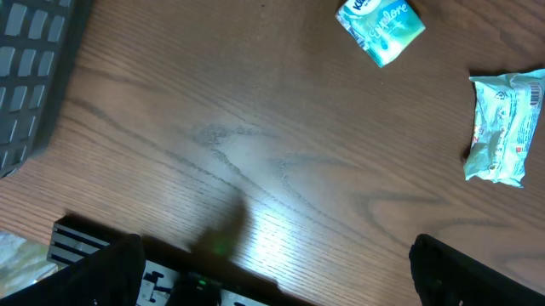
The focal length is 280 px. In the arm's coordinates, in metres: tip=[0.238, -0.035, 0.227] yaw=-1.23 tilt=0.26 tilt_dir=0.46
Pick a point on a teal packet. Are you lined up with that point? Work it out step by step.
Teal packet: at (509, 93)
Going straight down, the gripper lands at: (279, 142)
Gap right in the picture ≈ 0.251 m
Gap up in the picture ≈ 0.063 m
Picture right, in the arm's axes = (cos(yaw), sin(yaw)) = (cos(-1.23), sin(-1.23)) = (0.334, -0.942)
Picture up, in the arm's axes = (-sin(yaw), cos(yaw)) = (0.942, 0.334)
Move = gap right × picture right + gap up × picture up = 0.251 × (0.334, -0.942) + 0.063 × (0.942, 0.334) = (0.143, -0.215) m
New position = tip + move = (0.238, -0.035) + (0.143, -0.215) = (0.381, -0.250) m
Length of the move = √(0.143² + (-0.215)²) = 0.258 m
Lined up (within 0.02 m)? 0.258 ≥ 0.02, so no
